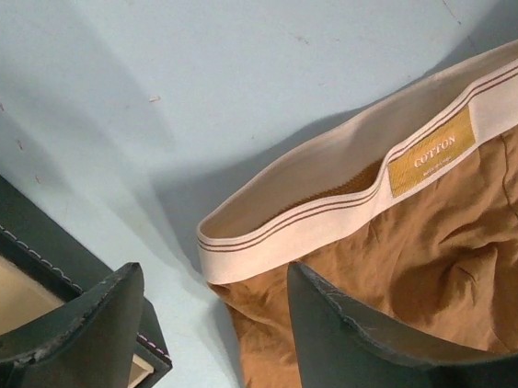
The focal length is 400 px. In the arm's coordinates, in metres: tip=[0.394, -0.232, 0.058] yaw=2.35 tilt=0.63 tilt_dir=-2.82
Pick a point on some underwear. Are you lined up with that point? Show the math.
Underwear: pixel (434, 204)
Spot straight below the gripper: (185, 233)
Gap right in the image: about 0.136 m
Gap up in the image: about 0.006 m
Image right, in the arm's axes = (cos(yaw), sin(yaw)) = (cos(2.35), sin(2.35)) = (-0.703, 0.711)
Image up, in the arm's axes = (-sin(yaw), cos(yaw)) = (-0.711, -0.703)
Move = gap right * image right + gap up * image up = 0.136 * (-0.703, 0.711) + 0.006 * (-0.711, -0.703) = (-0.100, 0.092) m
Target = tip + move = (0.394, -0.232) + (-0.100, 0.092) = (0.294, -0.140) m
Length of the move = sqrt((-0.100)^2 + 0.092^2) = 0.136 m
Lined up (within 0.02 m)? 0.136 >= 0.02, so no
